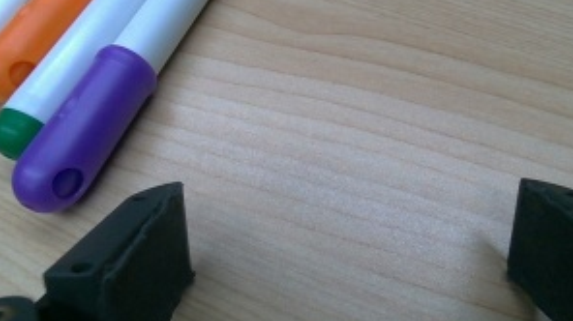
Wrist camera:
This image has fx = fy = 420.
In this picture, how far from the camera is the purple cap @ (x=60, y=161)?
96 mm.
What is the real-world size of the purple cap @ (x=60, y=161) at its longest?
46 mm.
